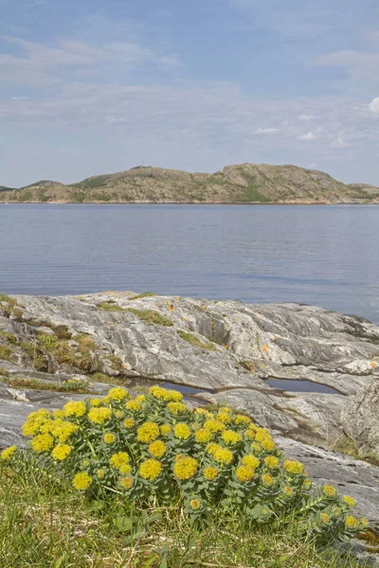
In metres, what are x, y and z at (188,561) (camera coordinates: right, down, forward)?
(-0.01, 2.43, 4.37)

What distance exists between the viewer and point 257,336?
1053 inches

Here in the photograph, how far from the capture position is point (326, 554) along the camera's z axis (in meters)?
4.80

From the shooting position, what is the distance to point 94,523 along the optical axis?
4844 mm

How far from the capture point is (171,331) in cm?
2362

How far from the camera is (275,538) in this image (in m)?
4.78

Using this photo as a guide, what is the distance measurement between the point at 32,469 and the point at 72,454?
0.69 metres

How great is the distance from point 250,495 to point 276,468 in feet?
1.22

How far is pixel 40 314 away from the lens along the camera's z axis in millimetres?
22250

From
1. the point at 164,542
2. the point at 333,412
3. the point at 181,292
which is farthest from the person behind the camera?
the point at 181,292

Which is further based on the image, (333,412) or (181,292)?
(181,292)

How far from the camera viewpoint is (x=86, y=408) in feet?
17.5

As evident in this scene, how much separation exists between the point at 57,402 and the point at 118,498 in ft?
20.5

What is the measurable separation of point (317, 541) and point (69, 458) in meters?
2.56

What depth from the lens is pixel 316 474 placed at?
854 centimetres

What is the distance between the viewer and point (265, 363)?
24.4 meters

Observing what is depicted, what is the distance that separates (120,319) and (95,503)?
18.9 metres

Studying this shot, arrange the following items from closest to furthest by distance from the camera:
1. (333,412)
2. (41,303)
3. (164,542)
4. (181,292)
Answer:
(164,542) < (333,412) < (41,303) < (181,292)

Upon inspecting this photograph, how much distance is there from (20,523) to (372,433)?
40.6 ft

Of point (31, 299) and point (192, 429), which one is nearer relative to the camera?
point (192, 429)

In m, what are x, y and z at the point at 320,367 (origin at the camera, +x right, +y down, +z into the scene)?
(6.76, 4.32, 25.70)

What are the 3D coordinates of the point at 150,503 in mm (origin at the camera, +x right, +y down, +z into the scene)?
(-395, 2205, 5020)

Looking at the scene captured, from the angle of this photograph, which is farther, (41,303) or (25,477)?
(41,303)
